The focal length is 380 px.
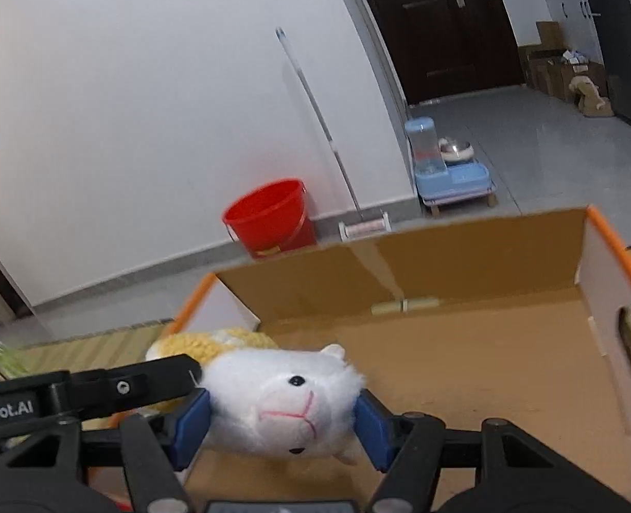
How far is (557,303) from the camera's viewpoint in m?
0.258

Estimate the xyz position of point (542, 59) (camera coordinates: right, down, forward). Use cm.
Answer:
(191.4, -170.9, 248.4)

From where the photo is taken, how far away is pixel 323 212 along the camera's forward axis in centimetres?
158.3

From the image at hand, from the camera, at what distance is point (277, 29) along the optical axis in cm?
118.9

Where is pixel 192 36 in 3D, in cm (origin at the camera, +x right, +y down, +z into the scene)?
(-44.3, -86.0, 124.1)

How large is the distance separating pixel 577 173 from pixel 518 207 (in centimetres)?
42.3

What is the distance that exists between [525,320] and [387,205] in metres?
1.253

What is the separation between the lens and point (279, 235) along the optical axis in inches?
53.38

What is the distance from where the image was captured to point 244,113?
4.589 feet

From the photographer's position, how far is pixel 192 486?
23.0 cm

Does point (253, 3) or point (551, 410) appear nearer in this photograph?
point (551, 410)

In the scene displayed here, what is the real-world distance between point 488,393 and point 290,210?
1.160 meters

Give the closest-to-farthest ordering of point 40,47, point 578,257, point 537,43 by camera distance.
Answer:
point 578,257 → point 40,47 → point 537,43

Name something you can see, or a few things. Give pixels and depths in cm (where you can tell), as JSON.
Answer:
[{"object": "blue pet feeder", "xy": [451, 172], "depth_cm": 144.9}, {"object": "red bucket", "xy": [271, 218], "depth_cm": 130.9}, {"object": "mop", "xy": [361, 227]}]

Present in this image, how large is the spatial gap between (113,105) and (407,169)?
128.7 cm

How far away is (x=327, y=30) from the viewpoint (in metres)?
1.168

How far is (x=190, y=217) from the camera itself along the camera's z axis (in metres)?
1.731

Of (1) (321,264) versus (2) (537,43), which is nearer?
(1) (321,264)
